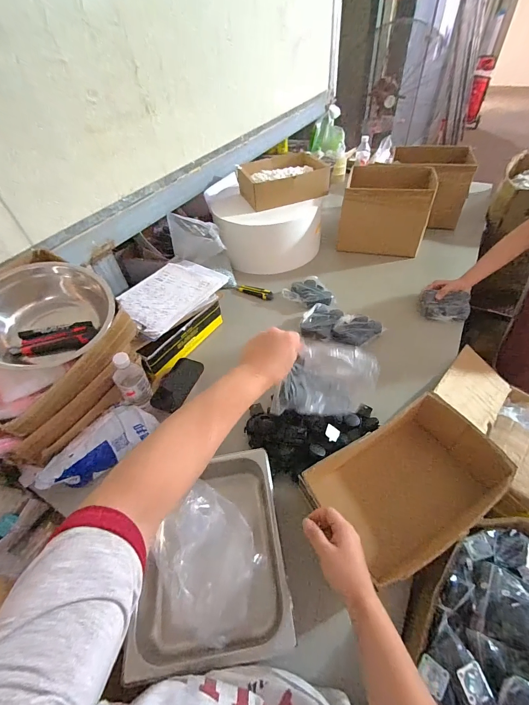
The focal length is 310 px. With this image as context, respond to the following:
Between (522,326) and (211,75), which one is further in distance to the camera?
(522,326)

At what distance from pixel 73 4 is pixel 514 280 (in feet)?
5.028

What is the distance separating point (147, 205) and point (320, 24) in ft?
4.495

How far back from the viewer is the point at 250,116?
1299 mm

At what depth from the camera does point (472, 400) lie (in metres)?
0.800

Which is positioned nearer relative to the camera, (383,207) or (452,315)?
(452,315)

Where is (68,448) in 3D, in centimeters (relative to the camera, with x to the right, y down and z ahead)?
(-41.9, 20.5, 66.4)

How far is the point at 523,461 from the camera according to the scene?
0.708 m

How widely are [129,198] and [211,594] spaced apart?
3.254 ft

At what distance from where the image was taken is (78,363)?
0.604 meters

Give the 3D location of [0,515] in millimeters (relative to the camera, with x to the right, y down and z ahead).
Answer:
(-571, 352, 673)

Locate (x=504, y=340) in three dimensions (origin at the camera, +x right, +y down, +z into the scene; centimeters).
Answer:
(95.0, -4.9, 122.8)

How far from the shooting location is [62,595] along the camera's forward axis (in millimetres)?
227

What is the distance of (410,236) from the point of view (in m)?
1.154

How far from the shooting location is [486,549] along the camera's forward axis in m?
0.536

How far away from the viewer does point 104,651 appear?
0.228 metres

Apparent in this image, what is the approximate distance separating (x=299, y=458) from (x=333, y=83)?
2.130m

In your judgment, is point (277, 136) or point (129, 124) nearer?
point (129, 124)

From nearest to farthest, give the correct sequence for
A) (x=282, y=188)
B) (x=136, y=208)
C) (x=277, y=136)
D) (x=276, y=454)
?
1. (x=276, y=454)
2. (x=136, y=208)
3. (x=282, y=188)
4. (x=277, y=136)

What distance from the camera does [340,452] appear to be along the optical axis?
0.641m

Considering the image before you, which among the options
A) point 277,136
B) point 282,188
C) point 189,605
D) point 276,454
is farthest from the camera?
point 277,136

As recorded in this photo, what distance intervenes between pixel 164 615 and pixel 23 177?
92.8 centimetres

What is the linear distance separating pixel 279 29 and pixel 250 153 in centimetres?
46.2
